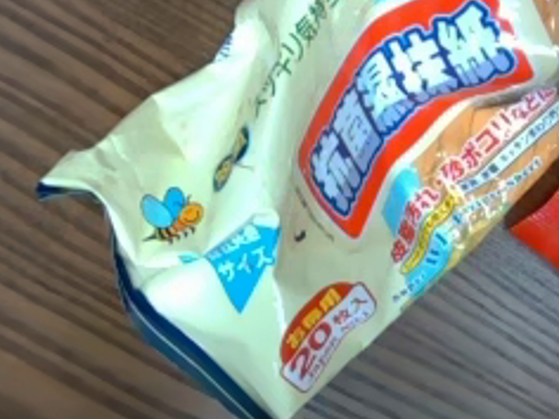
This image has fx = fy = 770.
- camera depth of pixel 290,289: 22 cm
- closer to viewer pixel 484,301 vs pixel 226,209: pixel 226,209
- foreground pick, pixel 474,143 vs pixel 413,337: pixel 474,143
- distance from camera to pixel 553,107: 25 cm
- measured depth of pixel 235,76: 21 cm
- pixel 553,107 → pixel 413,337 length: 10 cm
